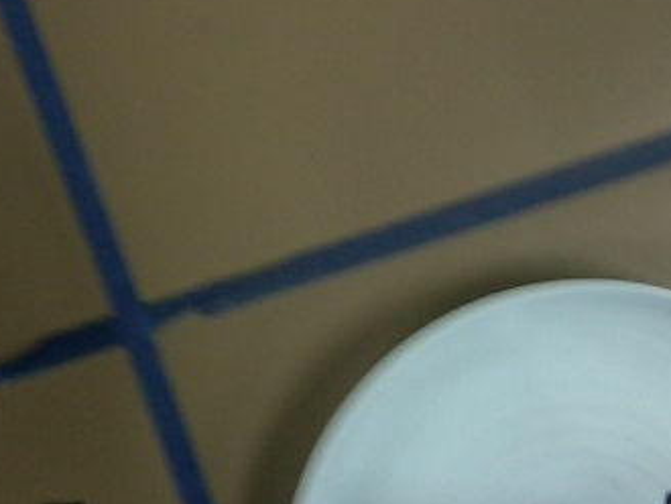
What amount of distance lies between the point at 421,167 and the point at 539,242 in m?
0.044

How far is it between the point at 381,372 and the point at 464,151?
0.074 meters

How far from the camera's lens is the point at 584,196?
297 millimetres

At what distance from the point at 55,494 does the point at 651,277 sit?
200 mm

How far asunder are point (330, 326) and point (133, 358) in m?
0.063

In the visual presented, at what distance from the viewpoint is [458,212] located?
0.296 m

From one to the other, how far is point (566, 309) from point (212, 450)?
0.119 meters

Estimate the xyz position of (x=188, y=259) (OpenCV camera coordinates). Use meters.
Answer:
(-0.046, 0.002, 0.294)

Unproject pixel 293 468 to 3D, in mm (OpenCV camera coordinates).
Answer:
(-13, 68, 303)

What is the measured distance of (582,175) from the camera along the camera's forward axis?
0.973ft

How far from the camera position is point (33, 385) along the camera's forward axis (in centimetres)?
29.6

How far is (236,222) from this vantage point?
294 mm

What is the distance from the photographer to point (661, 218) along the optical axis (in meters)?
0.299

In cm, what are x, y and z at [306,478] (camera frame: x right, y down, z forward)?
(-0.9, 7.0, 29.9)

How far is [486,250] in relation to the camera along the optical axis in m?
0.298

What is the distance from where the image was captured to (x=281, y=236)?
295mm

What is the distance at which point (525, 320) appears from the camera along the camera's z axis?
295 millimetres

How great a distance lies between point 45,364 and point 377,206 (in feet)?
0.378
